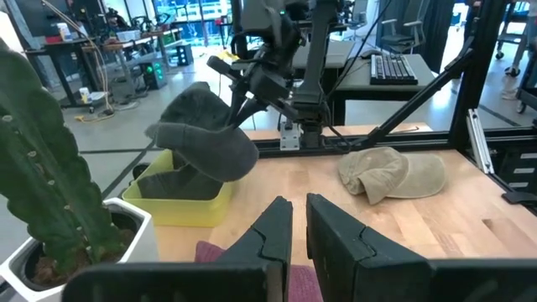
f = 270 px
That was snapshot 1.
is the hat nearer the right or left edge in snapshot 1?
right
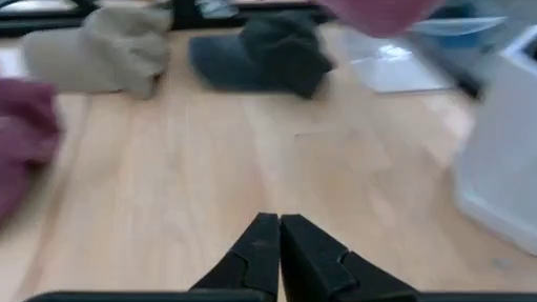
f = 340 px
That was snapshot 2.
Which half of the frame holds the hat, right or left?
left
